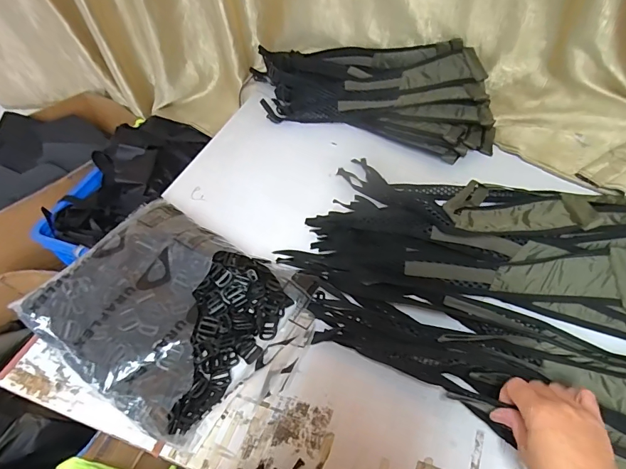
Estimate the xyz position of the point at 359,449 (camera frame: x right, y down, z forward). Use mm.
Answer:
(55, 248, 454)

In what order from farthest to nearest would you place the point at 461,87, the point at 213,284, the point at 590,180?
the point at 461,87
the point at 590,180
the point at 213,284

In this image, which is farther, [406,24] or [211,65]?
[211,65]

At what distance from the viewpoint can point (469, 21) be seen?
0.792 metres

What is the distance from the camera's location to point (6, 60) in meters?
1.381

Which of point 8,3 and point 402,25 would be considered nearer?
point 402,25

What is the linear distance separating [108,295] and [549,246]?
609mm

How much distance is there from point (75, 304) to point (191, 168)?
0.353 m

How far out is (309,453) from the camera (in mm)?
464

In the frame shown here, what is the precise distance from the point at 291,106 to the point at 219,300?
0.477 m

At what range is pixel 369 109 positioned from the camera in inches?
32.25

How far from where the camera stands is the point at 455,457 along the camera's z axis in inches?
17.13

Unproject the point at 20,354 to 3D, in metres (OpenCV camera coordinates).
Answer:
(-0.404, 0.168, 0.594)

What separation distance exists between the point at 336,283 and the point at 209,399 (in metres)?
0.228

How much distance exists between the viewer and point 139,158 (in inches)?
42.68

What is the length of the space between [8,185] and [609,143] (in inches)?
64.36

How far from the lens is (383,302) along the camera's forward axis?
57.3 cm

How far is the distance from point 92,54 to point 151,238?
0.849m

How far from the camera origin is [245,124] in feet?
2.951

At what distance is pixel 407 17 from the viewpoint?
0.827 meters

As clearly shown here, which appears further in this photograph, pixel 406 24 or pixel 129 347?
pixel 406 24

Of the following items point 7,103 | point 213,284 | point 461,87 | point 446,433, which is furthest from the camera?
point 7,103

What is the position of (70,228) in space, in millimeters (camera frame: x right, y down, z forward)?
(-543, -14, 949)
